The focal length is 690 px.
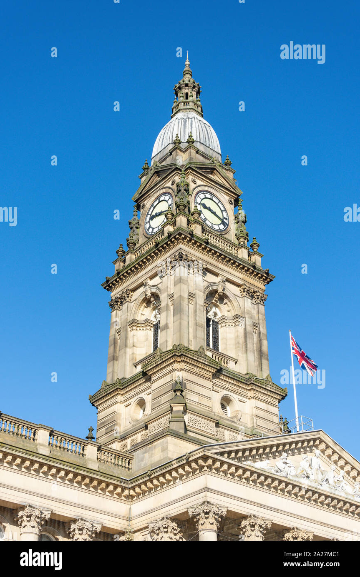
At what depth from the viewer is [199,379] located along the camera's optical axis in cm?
4503

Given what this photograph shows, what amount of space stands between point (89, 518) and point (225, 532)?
24.3 feet

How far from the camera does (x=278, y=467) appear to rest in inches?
1474

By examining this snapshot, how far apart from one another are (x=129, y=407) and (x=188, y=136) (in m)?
24.9

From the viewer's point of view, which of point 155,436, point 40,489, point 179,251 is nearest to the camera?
point 40,489

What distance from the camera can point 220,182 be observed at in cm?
5828

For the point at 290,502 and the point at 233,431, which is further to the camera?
the point at 233,431

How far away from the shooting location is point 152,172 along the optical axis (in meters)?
59.0

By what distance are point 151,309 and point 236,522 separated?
2072 centimetres

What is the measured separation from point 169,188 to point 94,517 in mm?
29474

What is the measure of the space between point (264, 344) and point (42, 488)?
77.1 feet

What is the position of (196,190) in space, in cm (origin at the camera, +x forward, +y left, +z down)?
(5625, -135, -795)

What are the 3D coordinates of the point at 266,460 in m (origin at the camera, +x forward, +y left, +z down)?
(37.12, -4.64, 9.20)

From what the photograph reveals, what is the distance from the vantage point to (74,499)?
1357 inches

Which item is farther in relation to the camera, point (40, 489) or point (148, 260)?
point (148, 260)

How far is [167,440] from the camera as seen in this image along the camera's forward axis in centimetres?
3725

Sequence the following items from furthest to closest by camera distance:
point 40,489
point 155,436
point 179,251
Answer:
1. point 179,251
2. point 155,436
3. point 40,489

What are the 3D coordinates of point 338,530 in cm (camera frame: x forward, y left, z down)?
(3878, -889, 1358)

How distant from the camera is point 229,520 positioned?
1386 inches

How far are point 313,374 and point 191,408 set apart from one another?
340 inches

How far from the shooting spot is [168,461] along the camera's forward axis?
3543cm

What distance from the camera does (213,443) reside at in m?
40.7

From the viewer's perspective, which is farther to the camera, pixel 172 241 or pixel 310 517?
pixel 172 241
